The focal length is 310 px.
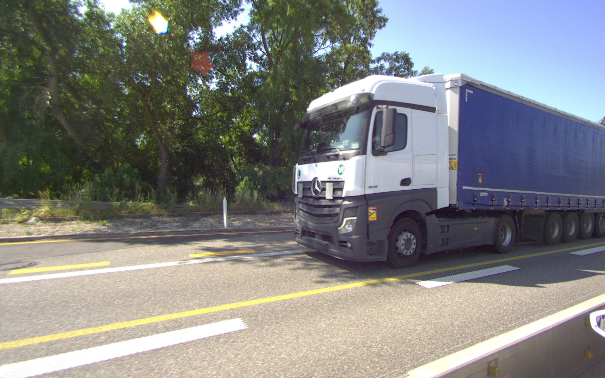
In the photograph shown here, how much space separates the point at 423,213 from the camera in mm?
6448

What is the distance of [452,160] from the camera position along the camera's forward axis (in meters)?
6.78

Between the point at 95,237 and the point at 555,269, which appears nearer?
the point at 555,269

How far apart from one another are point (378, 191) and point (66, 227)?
9.61 meters

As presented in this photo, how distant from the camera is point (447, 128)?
670cm

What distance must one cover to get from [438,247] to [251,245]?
175 inches

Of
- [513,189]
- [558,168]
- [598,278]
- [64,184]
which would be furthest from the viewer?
[64,184]

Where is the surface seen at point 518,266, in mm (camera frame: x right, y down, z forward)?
(4397, 1486, 6380)

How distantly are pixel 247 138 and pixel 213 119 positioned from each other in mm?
5415

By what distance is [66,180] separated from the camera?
17736 millimetres

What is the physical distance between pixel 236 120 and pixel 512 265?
22686 millimetres

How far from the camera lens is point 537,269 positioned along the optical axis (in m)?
6.23

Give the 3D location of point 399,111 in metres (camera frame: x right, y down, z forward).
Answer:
(1.86, -1.51, 6.07)

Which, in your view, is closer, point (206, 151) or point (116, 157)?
point (116, 157)

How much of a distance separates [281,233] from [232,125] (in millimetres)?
17846

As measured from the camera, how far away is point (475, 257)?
7170 mm

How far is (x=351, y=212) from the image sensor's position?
6940 millimetres

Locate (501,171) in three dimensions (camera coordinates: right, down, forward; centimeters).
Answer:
(498, -47, 783)

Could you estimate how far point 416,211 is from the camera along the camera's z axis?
622 cm

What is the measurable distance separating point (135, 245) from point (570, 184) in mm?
13018

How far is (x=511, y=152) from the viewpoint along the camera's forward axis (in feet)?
26.5

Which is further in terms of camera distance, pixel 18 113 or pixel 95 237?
pixel 18 113

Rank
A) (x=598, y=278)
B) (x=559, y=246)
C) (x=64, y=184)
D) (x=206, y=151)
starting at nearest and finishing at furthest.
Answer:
1. (x=598, y=278)
2. (x=559, y=246)
3. (x=64, y=184)
4. (x=206, y=151)
